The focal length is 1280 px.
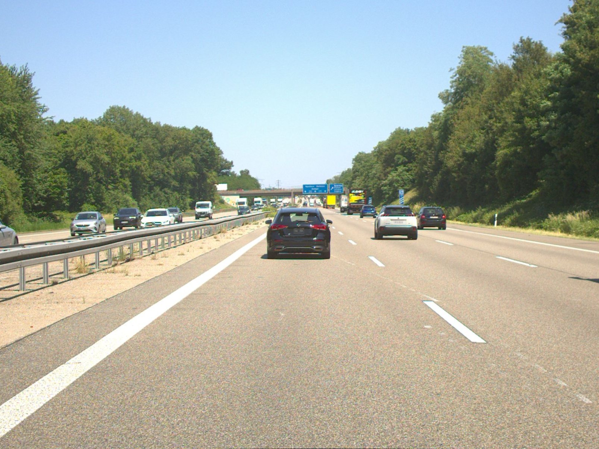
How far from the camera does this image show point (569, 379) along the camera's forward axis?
35.8 ft

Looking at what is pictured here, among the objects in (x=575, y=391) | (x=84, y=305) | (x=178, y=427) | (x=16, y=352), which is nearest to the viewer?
(x=178, y=427)

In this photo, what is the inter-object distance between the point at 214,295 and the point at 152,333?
5949mm

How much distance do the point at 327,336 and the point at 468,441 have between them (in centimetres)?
617

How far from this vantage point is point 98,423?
8606 mm

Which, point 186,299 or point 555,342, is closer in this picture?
point 555,342

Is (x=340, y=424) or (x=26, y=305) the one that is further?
(x=26, y=305)

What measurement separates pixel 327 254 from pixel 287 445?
25711mm

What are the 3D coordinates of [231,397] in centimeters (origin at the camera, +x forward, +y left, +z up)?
(973, 52, -131)

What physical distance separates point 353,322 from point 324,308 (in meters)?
2.08

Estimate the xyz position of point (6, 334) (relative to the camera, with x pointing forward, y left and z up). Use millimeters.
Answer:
(14107, 3207, -1198)

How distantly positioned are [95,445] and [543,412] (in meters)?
3.24

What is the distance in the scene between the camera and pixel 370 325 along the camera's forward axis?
51.3 feet

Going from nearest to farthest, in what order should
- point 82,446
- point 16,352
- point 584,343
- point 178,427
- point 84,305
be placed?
point 82,446 < point 178,427 < point 16,352 < point 584,343 < point 84,305

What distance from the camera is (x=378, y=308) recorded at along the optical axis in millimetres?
17997

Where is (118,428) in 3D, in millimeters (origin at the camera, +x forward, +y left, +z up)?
(8452, 1188, -1334)

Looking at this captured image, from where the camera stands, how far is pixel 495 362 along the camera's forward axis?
470 inches

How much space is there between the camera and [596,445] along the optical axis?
26.4 feet

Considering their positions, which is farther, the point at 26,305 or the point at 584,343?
the point at 26,305

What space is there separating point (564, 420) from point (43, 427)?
356cm

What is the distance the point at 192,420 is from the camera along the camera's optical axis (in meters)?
8.88

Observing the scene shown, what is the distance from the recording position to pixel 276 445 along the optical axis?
7.86 m

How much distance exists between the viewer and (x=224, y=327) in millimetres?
15023
